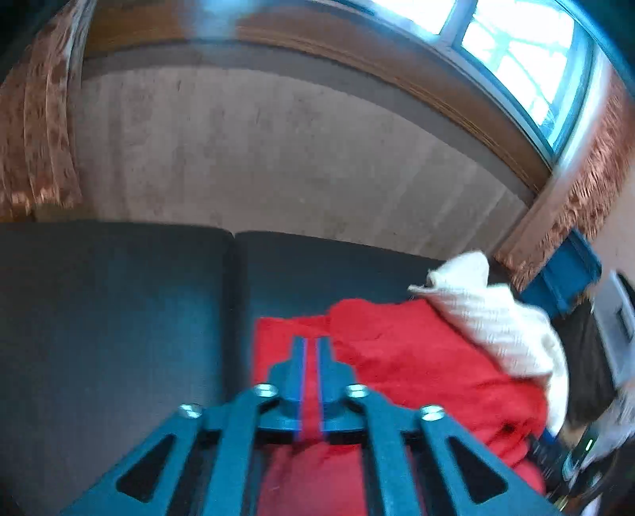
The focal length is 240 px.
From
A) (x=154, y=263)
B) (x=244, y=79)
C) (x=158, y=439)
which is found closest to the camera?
(x=158, y=439)

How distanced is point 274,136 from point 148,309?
434 millimetres

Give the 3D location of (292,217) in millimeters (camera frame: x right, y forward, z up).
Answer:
(-57, 633, 148)

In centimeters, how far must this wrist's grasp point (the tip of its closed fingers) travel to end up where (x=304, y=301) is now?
18.2

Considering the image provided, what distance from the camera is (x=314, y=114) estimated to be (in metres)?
0.45

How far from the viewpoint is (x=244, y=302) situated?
283 mm

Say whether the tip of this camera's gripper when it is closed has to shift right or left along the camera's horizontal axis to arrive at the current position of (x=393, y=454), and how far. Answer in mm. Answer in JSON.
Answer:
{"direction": "right", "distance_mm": 22}

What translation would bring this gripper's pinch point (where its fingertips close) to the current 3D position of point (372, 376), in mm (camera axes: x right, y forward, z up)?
(57, 86, -65)

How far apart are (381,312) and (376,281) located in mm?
97

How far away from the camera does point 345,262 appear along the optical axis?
0.39 m

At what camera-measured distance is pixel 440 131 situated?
1.589 feet

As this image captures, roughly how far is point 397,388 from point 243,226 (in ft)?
1.82

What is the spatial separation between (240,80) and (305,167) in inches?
10.19

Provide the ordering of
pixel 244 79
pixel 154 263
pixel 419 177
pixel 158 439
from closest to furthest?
pixel 158 439 < pixel 154 263 < pixel 244 79 < pixel 419 177

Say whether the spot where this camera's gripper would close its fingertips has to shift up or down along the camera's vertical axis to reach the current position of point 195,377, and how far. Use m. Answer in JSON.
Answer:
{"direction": "down", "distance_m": 0.068}

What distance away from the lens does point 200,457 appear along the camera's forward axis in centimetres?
5.2

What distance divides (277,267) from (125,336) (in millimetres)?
220

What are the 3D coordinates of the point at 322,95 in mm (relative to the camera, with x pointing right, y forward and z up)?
(18, 414, 377)

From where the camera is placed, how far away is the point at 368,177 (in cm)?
57.0

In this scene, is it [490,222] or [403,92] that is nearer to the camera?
[403,92]

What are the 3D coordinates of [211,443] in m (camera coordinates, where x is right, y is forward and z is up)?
(-0.035, 0.062, -0.058)

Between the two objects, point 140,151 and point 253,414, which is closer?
point 253,414

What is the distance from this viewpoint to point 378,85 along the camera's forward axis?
404 millimetres

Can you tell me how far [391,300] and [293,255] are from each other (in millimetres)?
165

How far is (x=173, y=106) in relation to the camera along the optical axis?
368mm

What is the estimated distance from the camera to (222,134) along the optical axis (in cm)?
44.6

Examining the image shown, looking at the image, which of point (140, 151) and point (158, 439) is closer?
point (158, 439)
